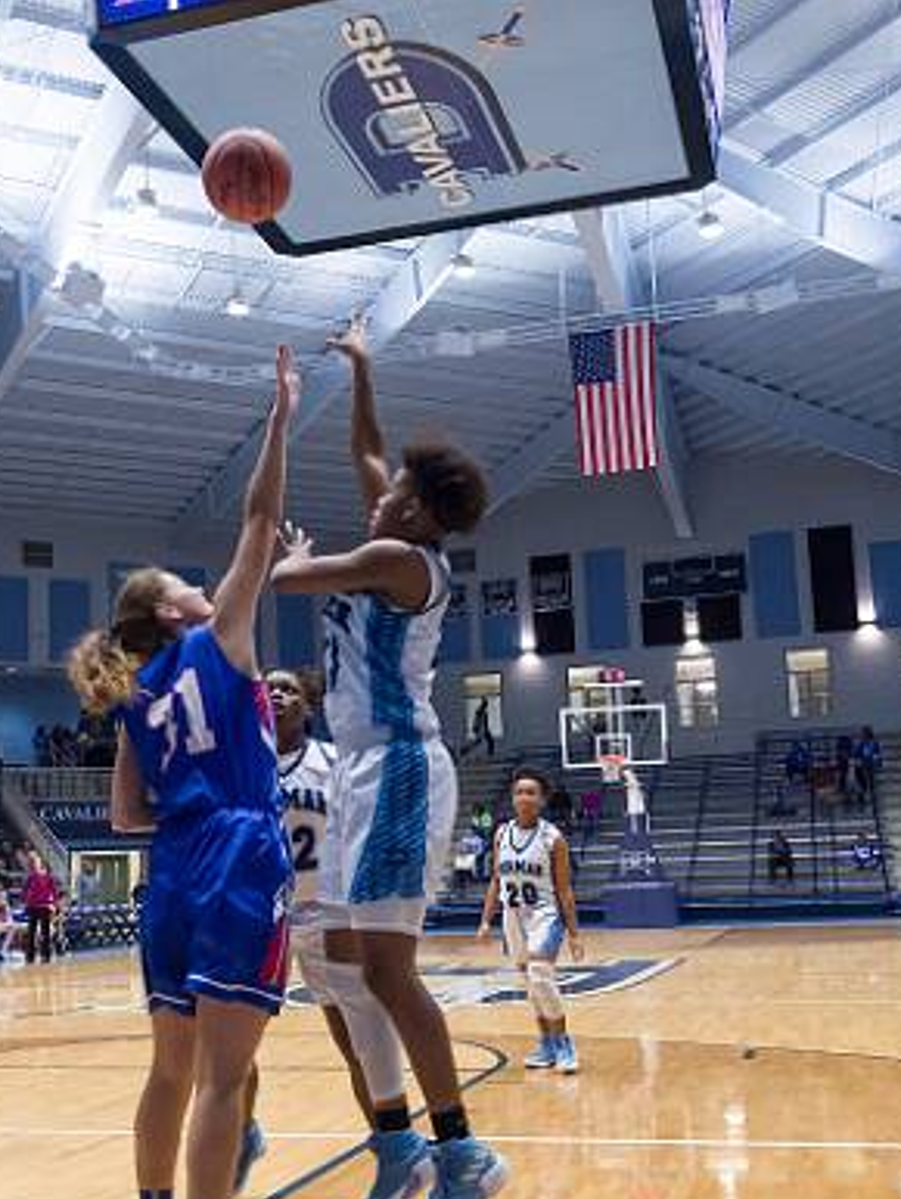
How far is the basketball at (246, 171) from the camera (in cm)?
407.8
